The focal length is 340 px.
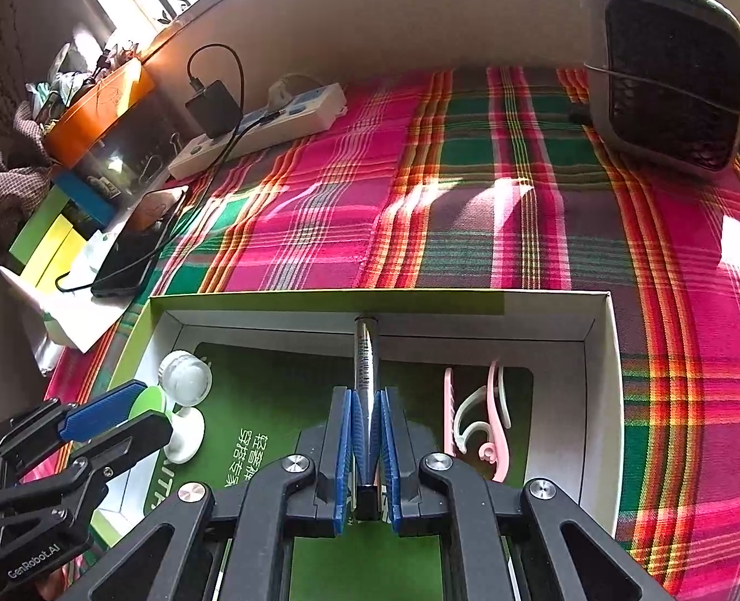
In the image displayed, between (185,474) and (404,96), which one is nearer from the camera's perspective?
(185,474)

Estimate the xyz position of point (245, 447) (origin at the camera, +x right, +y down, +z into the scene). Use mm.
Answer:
(-60, 71, 144)

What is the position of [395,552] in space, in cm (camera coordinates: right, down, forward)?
(1.0, 9.3, 10.0)

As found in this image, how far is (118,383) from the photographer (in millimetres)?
158

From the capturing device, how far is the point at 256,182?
28.8 centimetres

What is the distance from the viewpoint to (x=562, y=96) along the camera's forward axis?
225mm

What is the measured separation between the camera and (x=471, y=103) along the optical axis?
253mm

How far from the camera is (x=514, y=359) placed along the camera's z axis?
124 millimetres

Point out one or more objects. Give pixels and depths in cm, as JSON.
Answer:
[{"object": "silver metal tube", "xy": [365, 351], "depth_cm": 13.0}]

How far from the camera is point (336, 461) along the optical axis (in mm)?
80

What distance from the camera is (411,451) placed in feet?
0.274

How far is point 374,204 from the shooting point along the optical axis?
20.8 centimetres

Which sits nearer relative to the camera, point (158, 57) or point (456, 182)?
point (456, 182)

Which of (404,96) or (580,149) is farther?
(404,96)

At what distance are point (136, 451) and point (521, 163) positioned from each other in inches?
10.54

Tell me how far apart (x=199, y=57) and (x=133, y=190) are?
25.1 cm

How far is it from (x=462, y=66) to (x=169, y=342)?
39.8cm

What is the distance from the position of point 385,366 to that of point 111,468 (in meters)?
0.131
